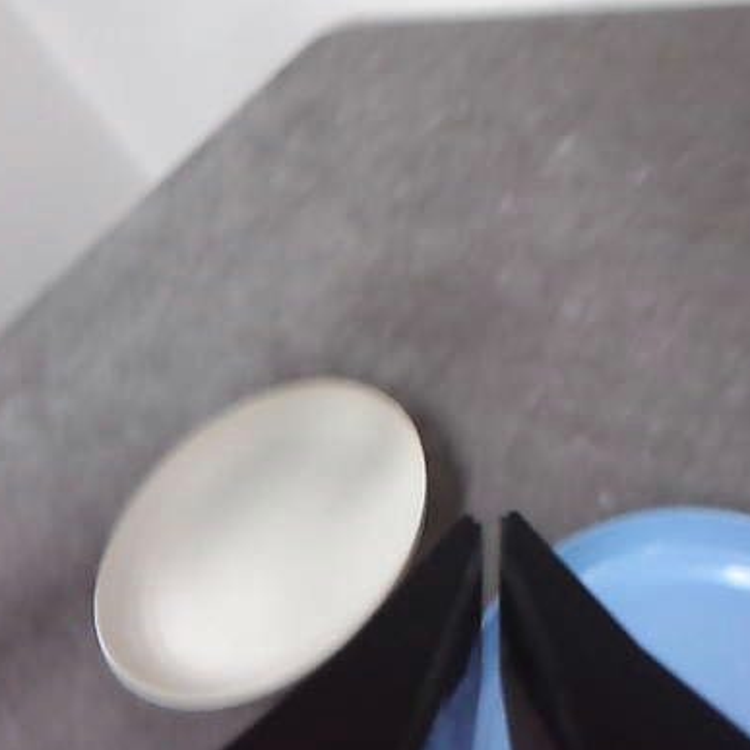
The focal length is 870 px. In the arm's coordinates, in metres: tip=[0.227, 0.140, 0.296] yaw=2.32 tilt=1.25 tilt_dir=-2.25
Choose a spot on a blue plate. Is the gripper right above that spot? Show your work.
Blue plate: pixel (741, 667)
Where the gripper would land: below the image
Gap right in the image ≈ 0.007 m
Gap up in the image ≈ 0.111 m
Image right, in the arm's axes = (cos(yaw), sin(yaw)) = (cos(2.32), sin(2.32)) = (-0.681, 0.732)
Image up, in the arm's axes = (-sin(yaw), cos(yaw)) = (-0.732, -0.681)
Move = gap right × image right + gap up × image up = 0.007 × (-0.681, 0.732) + 0.111 × (-0.732, -0.681) = (-0.086, -0.070) m
Goal = tip + move = (0.227, 0.140) + (-0.086, -0.070) = (0.141, 0.070) m
Length of the move = √((-0.086)² + (-0.070)²) = 0.111 m
Lined up (within 0.02 m)? 0.111 ≥ 0.02, so no
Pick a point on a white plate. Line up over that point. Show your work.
White plate: pixel (264, 537)
Where the gripper would land: below the image
Gap right in the image ≈ -0.242 m
Gap up in the image ≈ 0.230 m
Image right, in the arm's axes = (cos(yaw), sin(yaw)) = (cos(2.32), sin(2.32)) = (-0.681, 0.732)
Image up, in the arm's axes = (-sin(yaw), cos(yaw)) = (-0.732, -0.681)
Move = gap right × image right + gap up × image up = -0.242 × (-0.681, 0.732) + 0.230 × (-0.732, -0.681) = (-0.004, -0.334) m
Goal = tip + move = (0.227, 0.140) + (-0.004, -0.334) = (0.223, -0.194) m
Length of the move = √((-0.004)² + (-0.334)²) = 0.334 m
Lined up before moving (within 0.02 m)? 0.334 ≥ 0.02, so no
